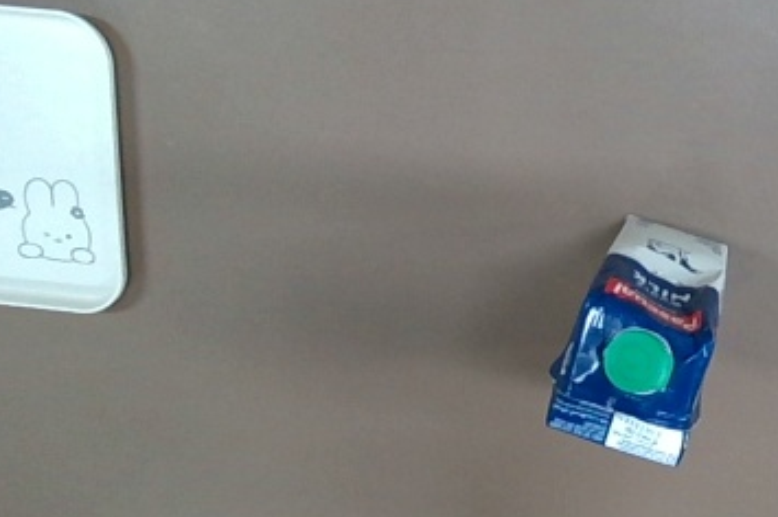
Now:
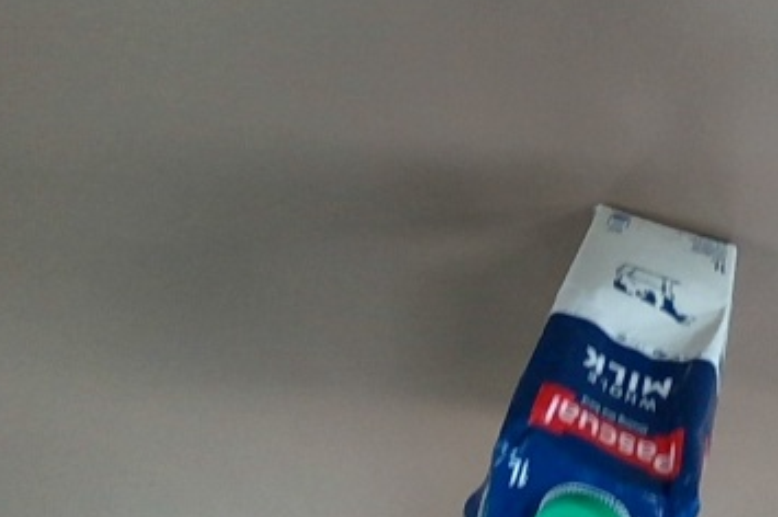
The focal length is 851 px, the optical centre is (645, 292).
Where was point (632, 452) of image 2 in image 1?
[668, 319]
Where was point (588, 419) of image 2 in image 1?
[640, 298]
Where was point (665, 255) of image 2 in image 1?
[679, 239]
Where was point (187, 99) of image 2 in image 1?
[338, 132]
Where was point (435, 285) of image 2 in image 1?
[503, 277]
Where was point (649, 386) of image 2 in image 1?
[675, 296]
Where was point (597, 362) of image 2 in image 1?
[641, 278]
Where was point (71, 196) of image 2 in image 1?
[235, 203]
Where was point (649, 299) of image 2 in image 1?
[671, 257]
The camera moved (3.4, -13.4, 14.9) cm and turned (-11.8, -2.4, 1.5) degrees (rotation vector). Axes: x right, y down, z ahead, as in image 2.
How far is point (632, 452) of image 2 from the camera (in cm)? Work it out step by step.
Match in image 1: (668, 319)
Lens distortion: small
Corrected for the turn = (668, 319) rotated by (11.8, 2.4, -1.5) degrees = (703, 141)
Disparity in y = 141 − 452 = -311 px
Pixels from centre = 141 − 292 = -151 px
Depth = (focal length × move down − pixels from centre × move ahead) ÷ disparity = (851 × (-13.4) − (-151) × 14.9) ÷ (-311) = (-11403.4 − (-2249.9)) ÷ (-311) = -9153.5 ÷ (-311) = 29.4 cm
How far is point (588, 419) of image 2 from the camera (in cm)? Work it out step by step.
Match in image 1: (640, 298)
Lens distortion: small
Corrected for the turn = (640, 298) rotated by (11.8, 2.4, -1.5) degrees = (674, 120)
Disparity in y = 120 − 419 = -299 px
Pixels from centre = 120 − 292 = -172 px
Depth = (focal length × move down − pixels from centre × move ahead) ÷ disparity = (851 × (-13.4) − (-172) × 14.9) ÷ (-299) = (-11403.4 − (-2562.8)) ÷ (-299) = -8840.6 ÷ (-299) = 29.6 cm
